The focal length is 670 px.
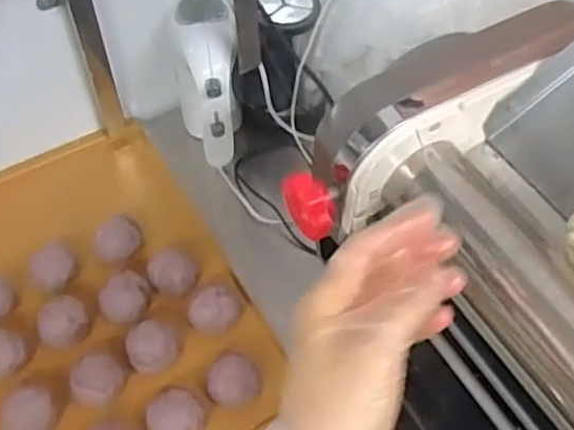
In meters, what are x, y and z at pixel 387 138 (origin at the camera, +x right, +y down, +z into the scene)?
(0.062, -0.047, 0.418)

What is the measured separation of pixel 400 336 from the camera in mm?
297

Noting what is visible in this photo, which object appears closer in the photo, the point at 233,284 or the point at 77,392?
the point at 77,392

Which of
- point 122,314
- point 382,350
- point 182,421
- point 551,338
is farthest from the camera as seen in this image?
point 122,314

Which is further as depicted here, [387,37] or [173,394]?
[387,37]

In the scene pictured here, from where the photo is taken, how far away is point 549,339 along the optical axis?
38.5 cm

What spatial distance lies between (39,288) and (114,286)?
103mm

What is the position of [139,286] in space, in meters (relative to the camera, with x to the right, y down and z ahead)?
(-0.158, 0.076, 0.717)

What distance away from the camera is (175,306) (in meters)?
0.735

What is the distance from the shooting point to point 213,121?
0.757 metres

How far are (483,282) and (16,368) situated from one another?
490 millimetres

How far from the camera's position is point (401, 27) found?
829mm

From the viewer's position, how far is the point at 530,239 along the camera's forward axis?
15.87 inches

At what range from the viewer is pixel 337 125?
0.440 meters

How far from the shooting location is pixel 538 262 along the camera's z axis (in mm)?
395

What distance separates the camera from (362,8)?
837 mm

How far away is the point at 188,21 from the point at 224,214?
0.939 feet

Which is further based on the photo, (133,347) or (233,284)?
(233,284)

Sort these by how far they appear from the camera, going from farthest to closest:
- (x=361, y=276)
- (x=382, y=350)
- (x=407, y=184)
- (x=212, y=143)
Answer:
(x=212, y=143) > (x=407, y=184) > (x=361, y=276) > (x=382, y=350)

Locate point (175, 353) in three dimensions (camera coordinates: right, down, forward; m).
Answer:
(-0.112, 0.140, 0.682)

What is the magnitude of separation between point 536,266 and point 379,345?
0.149 meters

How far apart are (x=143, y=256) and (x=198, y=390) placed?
17.4cm
